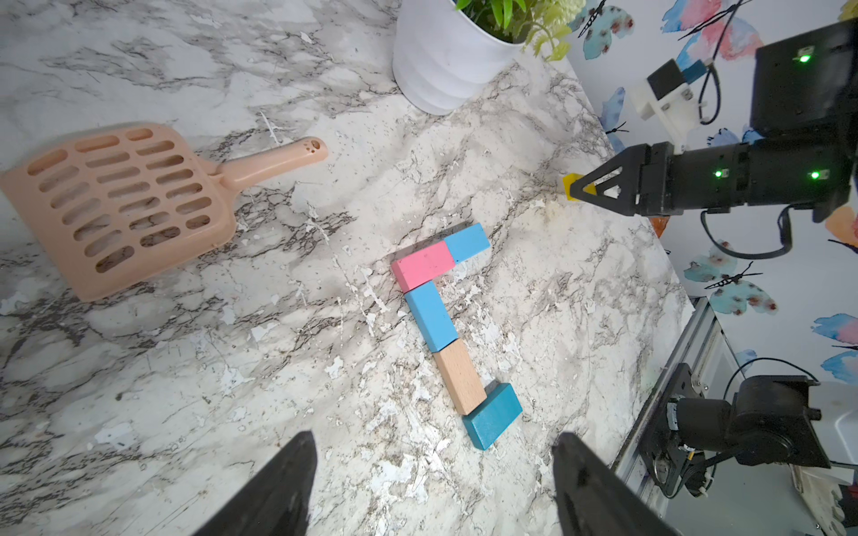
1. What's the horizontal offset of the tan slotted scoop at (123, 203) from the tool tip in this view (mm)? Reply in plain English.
Relative to the jaws, the side-to-side position of the tan slotted scoop at (123, 203) is 192 mm to the left.
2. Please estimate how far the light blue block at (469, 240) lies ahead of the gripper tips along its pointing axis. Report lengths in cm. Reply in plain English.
Depth-wise, along the approach, the light blue block at (469, 240) lies in front of the fingers by 24.5 cm.
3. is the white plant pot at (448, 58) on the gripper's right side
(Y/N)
Y
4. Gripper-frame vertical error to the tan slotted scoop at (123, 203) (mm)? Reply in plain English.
In the tool frame, the vertical correction needed to align with the tan slotted scoop at (123, 203) is 40 mm up.
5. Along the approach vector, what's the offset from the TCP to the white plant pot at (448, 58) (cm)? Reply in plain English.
Only counting the approach direction, the white plant pot at (448, 58) is forward of the fingertip plane by 28.2 cm.
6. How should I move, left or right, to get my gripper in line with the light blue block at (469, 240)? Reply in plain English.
With the gripper as reference, the light blue block at (469, 240) sits to the right.
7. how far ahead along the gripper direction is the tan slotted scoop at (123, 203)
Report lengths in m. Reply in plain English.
The along-axis distance from the fingertips to the tan slotted scoop at (123, 203) works out to 0.123 m.
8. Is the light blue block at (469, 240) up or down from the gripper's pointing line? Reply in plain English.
For pointing at the light blue block at (469, 240), the required vertical shift in the end effector's frame is down.
